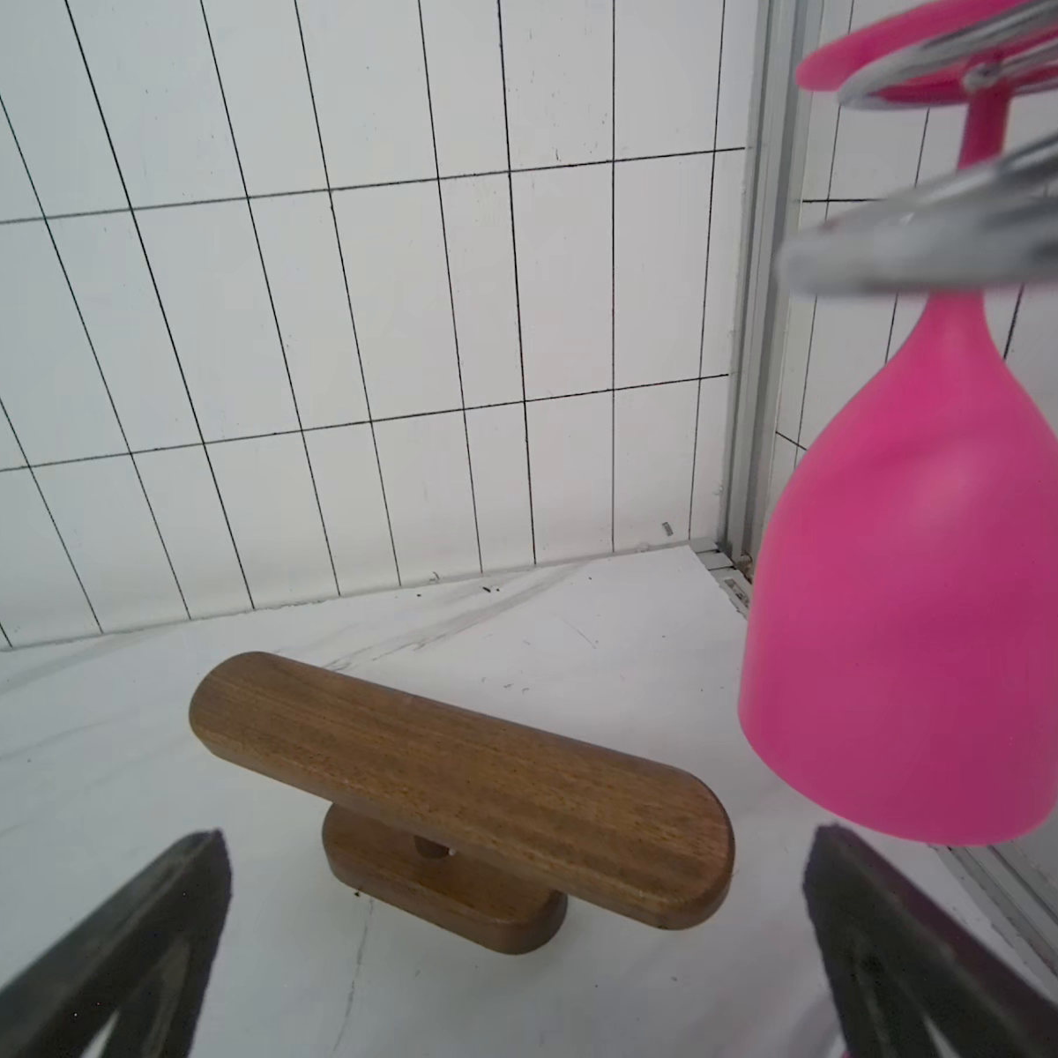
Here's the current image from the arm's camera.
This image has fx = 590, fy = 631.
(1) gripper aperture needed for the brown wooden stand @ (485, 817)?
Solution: 9.5 cm, roughly.
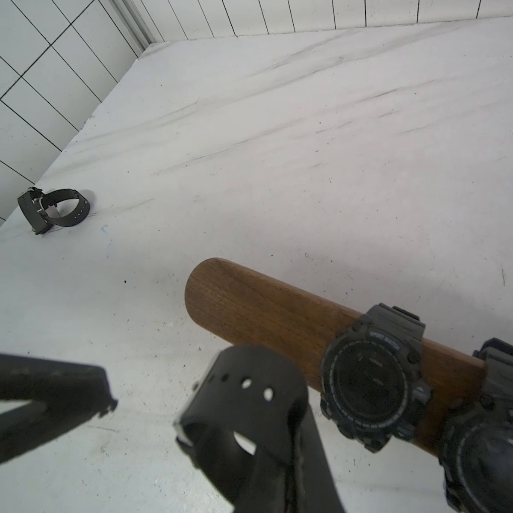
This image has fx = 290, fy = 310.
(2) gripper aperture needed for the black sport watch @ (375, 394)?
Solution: 4.8 cm, roughly.
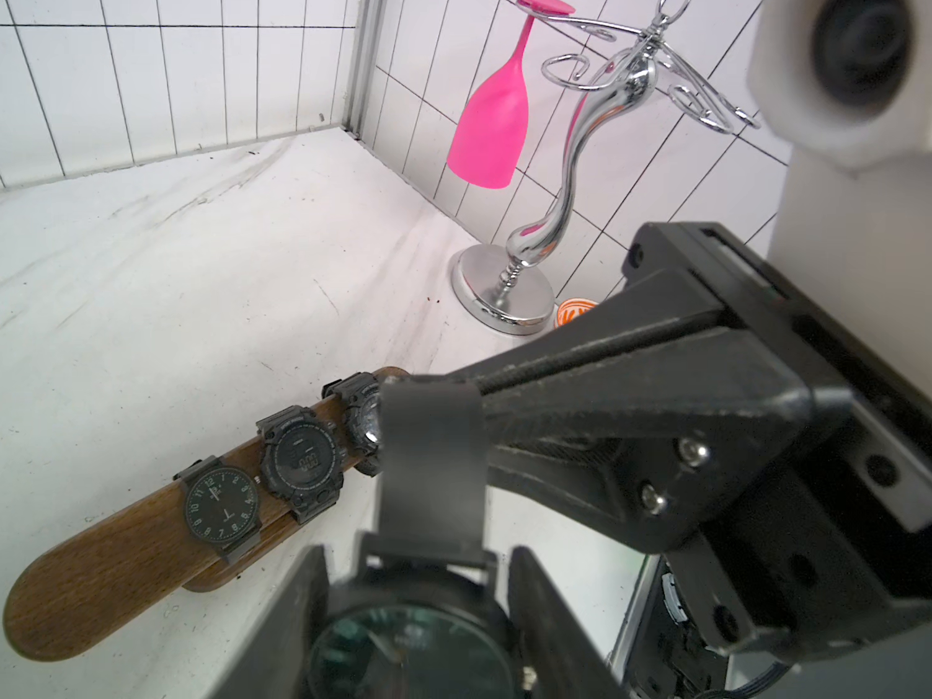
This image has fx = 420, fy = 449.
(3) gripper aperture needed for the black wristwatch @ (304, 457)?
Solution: 4.9 cm, roughly.
